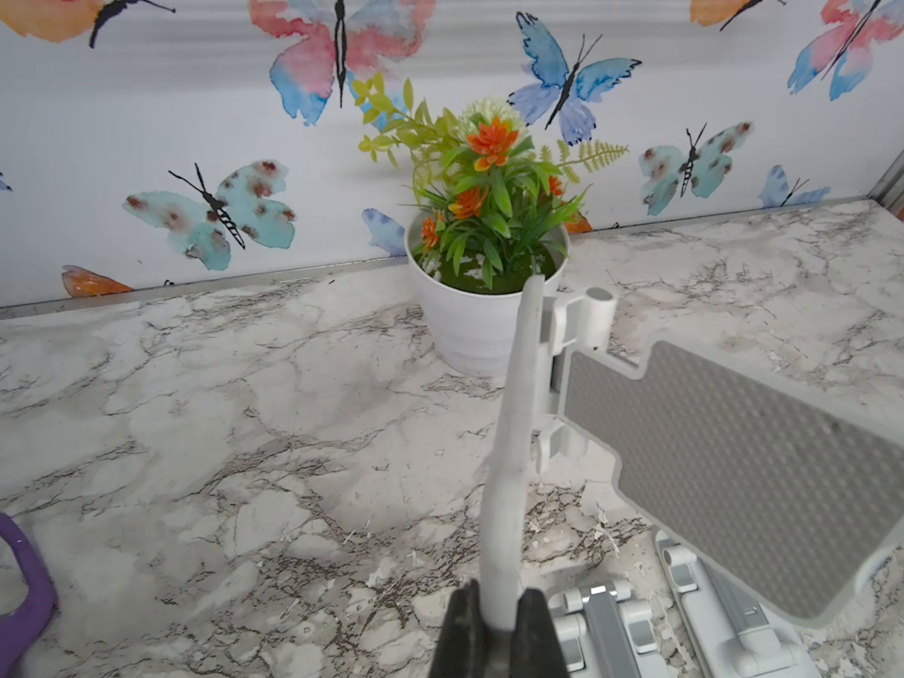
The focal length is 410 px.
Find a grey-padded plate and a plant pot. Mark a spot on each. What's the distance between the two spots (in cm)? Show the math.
Grey-padded plate: pixel (774, 479), depth ≈ 8.1 cm
Plant pot: pixel (468, 319), depth ≈ 30.7 cm
Offset in the image plane ≈ 9.2 cm
Depth offset = 30.7 - 8.1 = 22.6 cm
Straight-line distance = √(offset in the image plane² + depth offset²) = √(9.2² + 22.6²) = 24.4 cm
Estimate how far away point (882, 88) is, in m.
0.509
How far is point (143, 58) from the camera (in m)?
0.318
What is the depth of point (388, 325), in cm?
41.8
